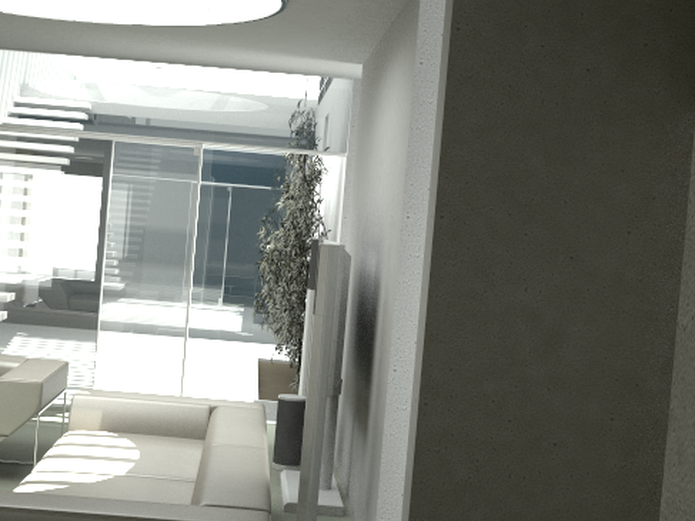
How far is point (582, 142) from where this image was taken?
188 inches

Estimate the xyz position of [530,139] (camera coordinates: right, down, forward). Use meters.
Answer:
(0.68, -0.45, 4.75)

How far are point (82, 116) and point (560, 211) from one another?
564cm

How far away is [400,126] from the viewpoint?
6.15 m

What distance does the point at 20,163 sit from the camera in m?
9.51

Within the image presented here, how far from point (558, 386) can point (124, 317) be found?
5.42 m

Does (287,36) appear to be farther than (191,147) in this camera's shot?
No

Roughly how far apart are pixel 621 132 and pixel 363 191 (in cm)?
332

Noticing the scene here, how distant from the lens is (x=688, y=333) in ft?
6.39

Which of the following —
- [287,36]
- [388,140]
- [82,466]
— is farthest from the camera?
[287,36]

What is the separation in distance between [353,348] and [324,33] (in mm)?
1915

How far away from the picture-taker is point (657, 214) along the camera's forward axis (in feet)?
15.7

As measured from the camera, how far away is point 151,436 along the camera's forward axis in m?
6.38

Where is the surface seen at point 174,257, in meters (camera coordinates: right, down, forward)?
(-1.32, -0.02, 9.62)

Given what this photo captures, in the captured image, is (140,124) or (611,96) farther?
(140,124)

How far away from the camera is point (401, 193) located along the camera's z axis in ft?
19.2

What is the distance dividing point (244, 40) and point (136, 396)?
104 inches

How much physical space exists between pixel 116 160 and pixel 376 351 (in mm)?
3877

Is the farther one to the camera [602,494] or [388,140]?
[388,140]

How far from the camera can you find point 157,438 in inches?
248

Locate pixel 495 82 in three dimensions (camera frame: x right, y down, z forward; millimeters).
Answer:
(549, -663, 4739)

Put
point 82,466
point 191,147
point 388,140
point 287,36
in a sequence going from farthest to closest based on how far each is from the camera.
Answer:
1. point 191,147
2. point 287,36
3. point 388,140
4. point 82,466

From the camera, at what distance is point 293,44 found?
8.16 m
